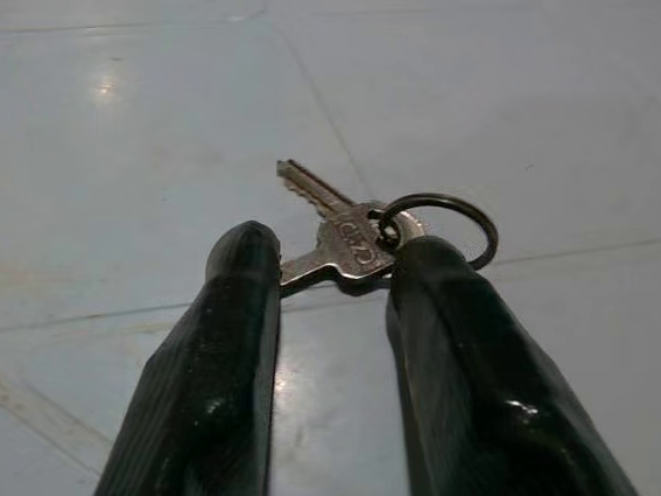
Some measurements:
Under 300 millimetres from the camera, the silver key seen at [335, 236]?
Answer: yes
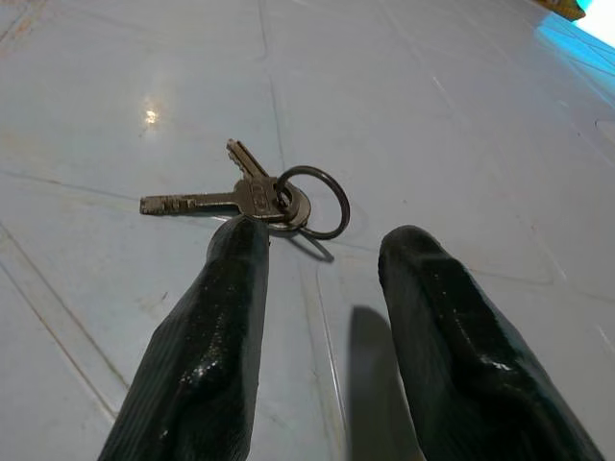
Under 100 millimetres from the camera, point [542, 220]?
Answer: no
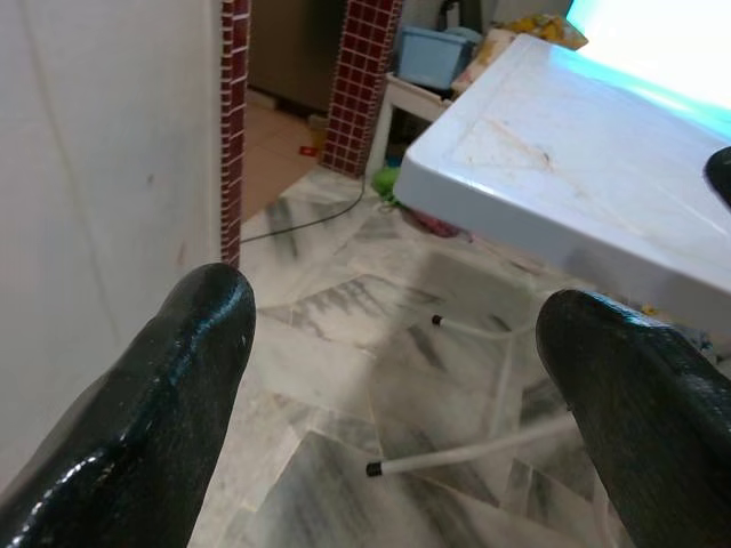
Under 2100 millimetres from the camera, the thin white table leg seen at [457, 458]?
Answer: yes
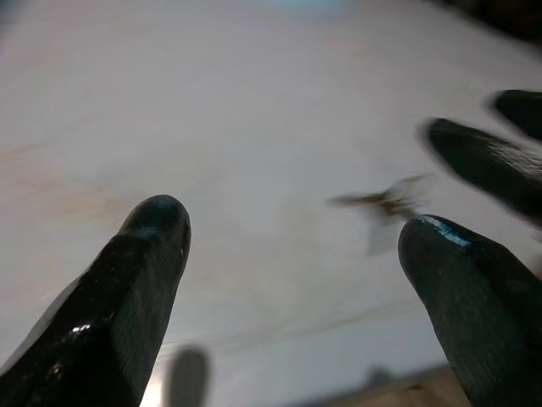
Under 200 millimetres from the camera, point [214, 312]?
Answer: yes
